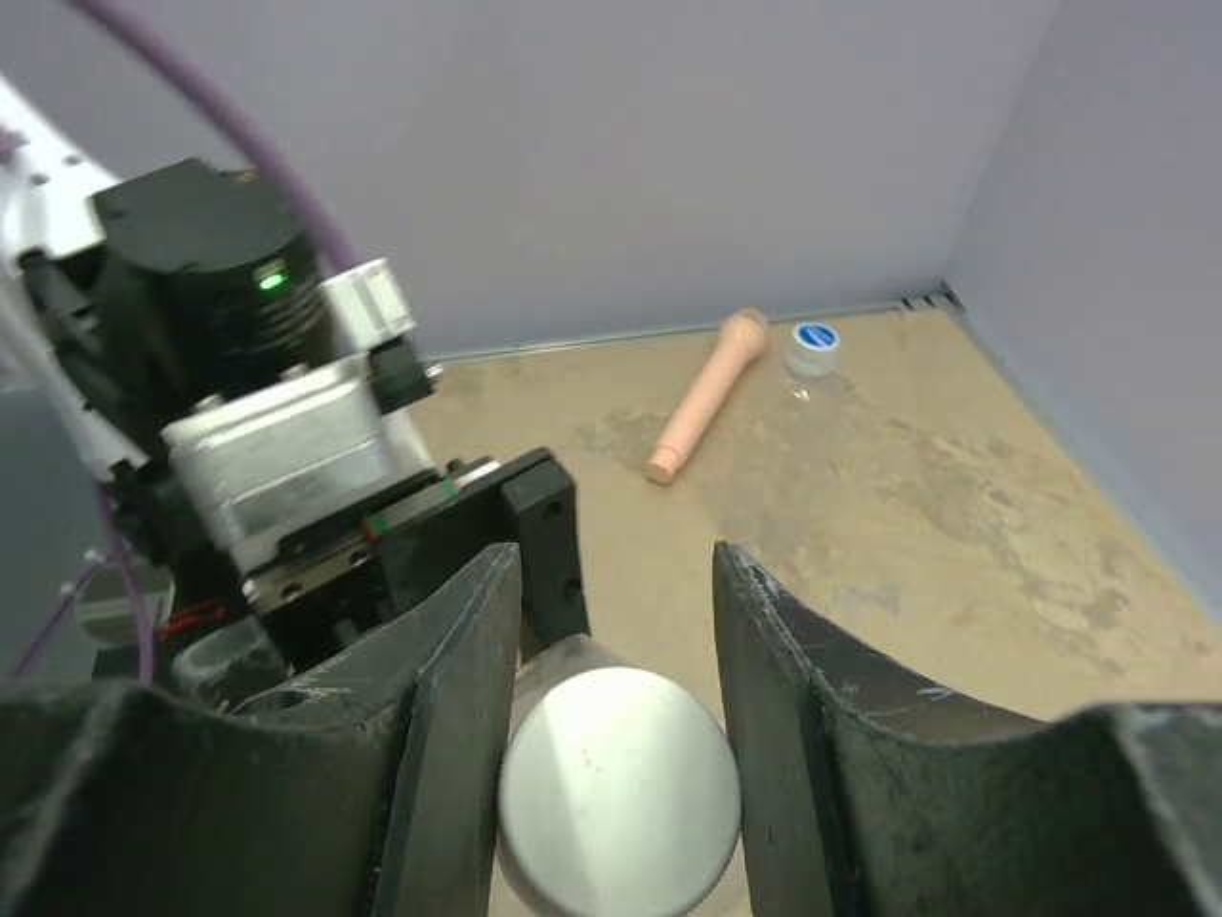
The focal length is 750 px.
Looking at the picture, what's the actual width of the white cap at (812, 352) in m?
~0.031 meters
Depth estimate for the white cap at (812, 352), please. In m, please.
~0.472 meters
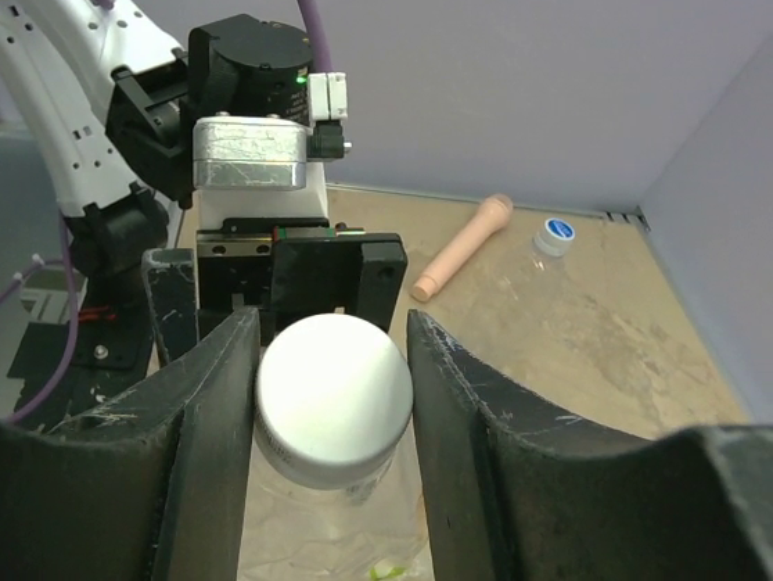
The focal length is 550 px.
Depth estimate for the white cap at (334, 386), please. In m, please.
~0.130 meters
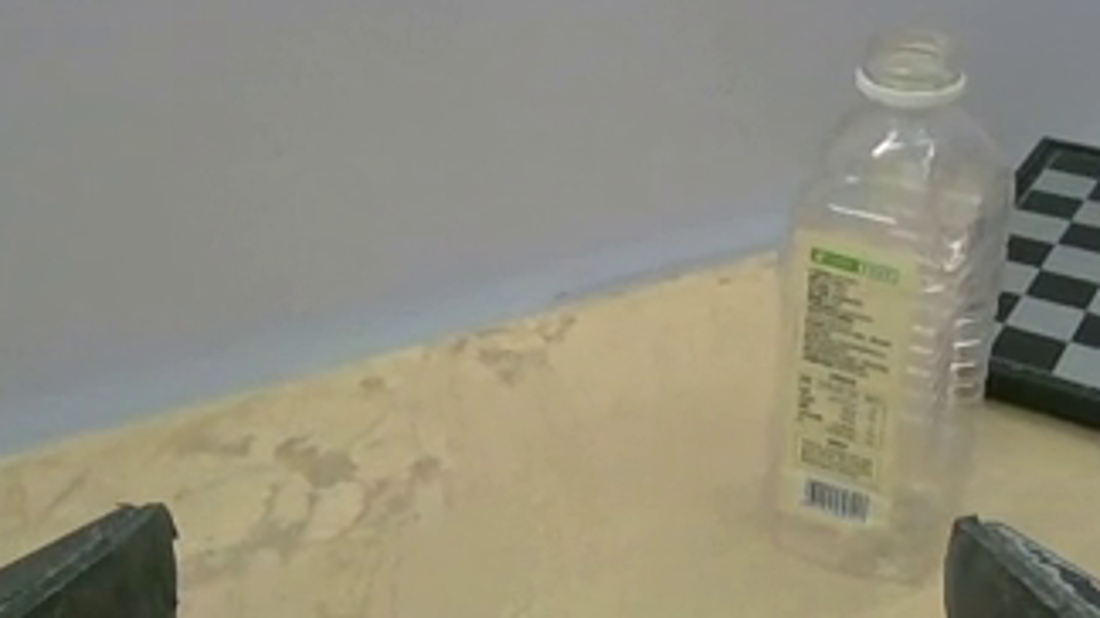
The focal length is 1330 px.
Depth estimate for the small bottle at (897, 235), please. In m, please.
~0.495 meters
